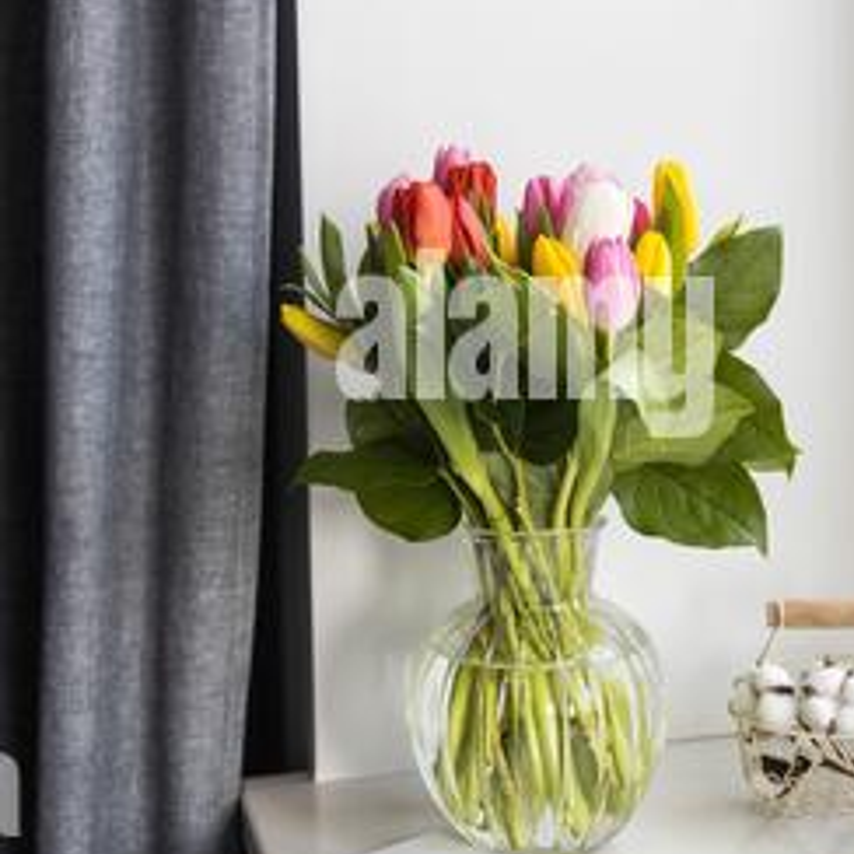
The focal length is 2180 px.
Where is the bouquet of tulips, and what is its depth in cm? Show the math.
Position in the image: (544, 442)
Edge pixels: (530, 841), (544, 176)
Size in pixels = sqrt((544 - 530)^2 + (841 - 176)^2) = 665 px
Real size: about 40.6 cm
Depth = focal length * real size / size in pixels = 2180 * 40.6 / 665 = 133.1 cm
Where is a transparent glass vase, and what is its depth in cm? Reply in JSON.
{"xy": [537, 701], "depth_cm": 132.2}
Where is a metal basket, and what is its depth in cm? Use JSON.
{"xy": [838, 757], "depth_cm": 139.2}
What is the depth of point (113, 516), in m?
1.428
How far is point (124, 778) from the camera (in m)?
1.433
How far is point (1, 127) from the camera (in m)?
1.517
